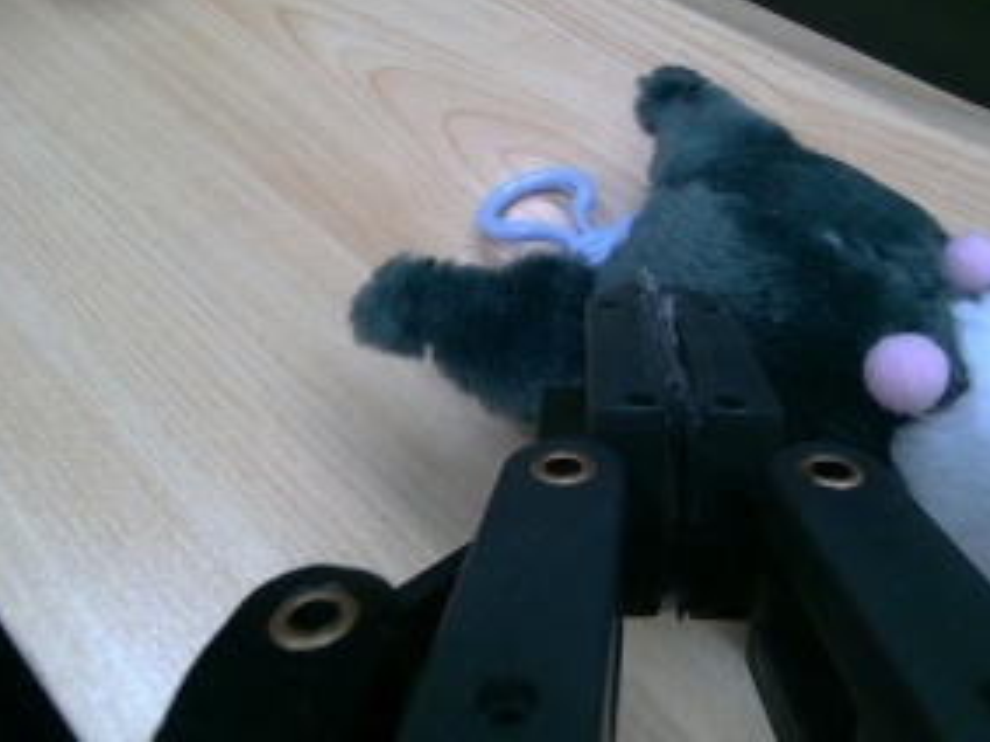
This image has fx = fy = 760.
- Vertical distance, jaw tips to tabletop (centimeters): 4
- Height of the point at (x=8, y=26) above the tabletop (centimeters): 0
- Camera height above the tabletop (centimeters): 13
